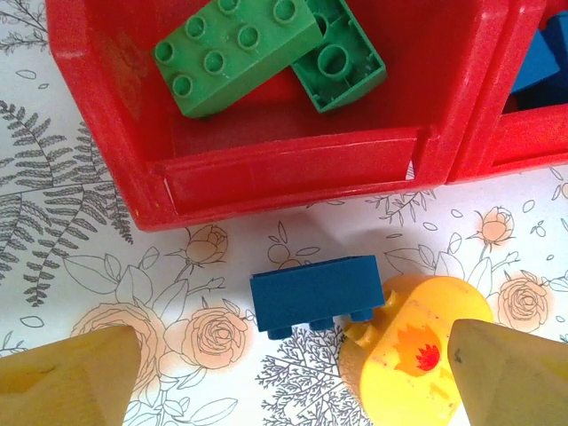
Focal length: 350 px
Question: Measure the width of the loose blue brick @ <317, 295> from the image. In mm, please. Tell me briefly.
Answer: Side to side, the width of the loose blue brick @ <317, 295> is about 26 mm.

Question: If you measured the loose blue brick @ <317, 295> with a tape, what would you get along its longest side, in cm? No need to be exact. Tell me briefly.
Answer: Lengthwise, the loose blue brick @ <317, 295> comes in at around 5 cm.

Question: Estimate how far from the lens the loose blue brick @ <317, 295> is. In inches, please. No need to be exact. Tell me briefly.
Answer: In this image, the depth of the loose blue brick @ <317, 295> is roughly 5 in.

